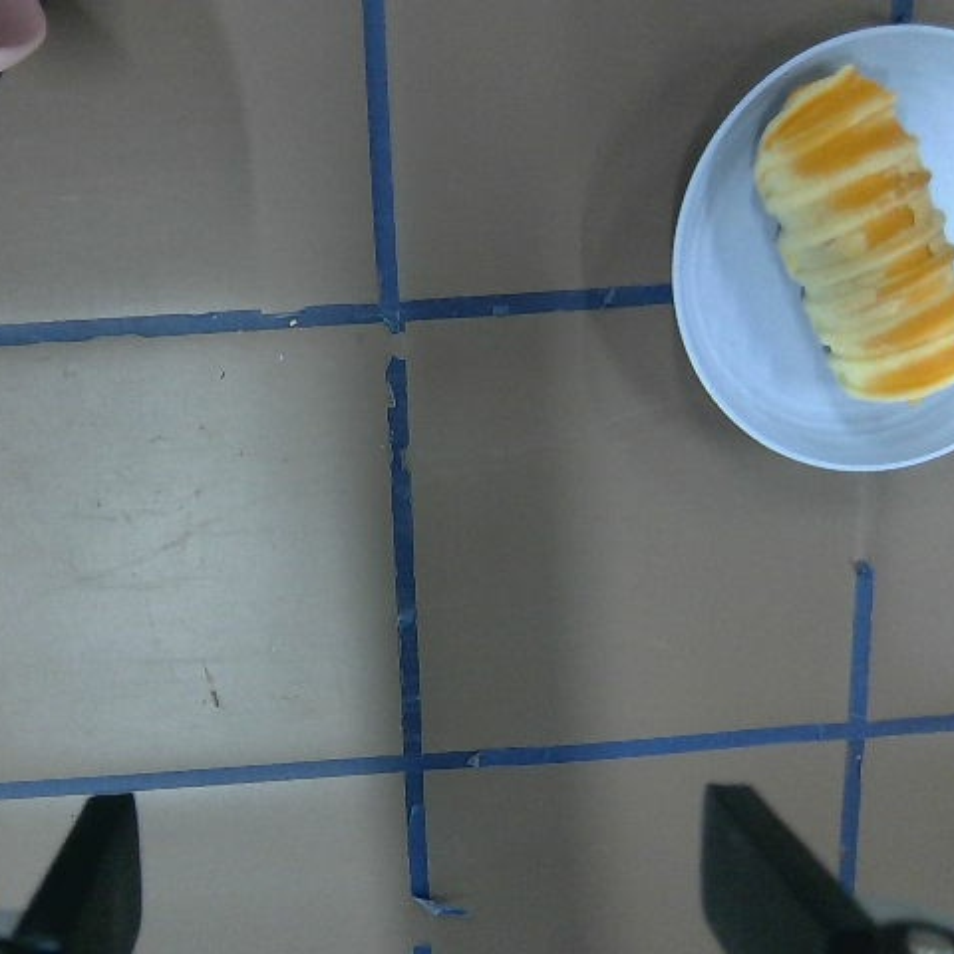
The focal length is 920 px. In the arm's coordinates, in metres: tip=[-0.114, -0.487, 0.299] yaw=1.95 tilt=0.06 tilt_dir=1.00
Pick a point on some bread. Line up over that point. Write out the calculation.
Bread: pixel (841, 177)
Where the gripper would land: (348, 496)
Error right in the picture ≈ 0.214 m
Error up in the picture ≈ 0.142 m
Picture right, in the arm's axes = (cos(yaw), sin(yaw)) = (cos(1.95), sin(1.95)) = (-0.370, 0.929)
Picture up, in the arm's axes = (-sin(yaw), cos(yaw)) = (-0.929, -0.370)
Move = error right · picture right + error up · picture up = 0.214 · (-0.370, 0.929) + 0.142 · (-0.929, -0.370) = (-0.211, 0.146) m
Target = tip + move = (-0.114, -0.487) + (-0.211, 0.146) = (-0.325, -0.341) m
Distance to move = √((-0.211)² + 0.146²) = 0.257 m
Lined up already (within 0.02 m)? 0.257 ≥ 0.02, so no
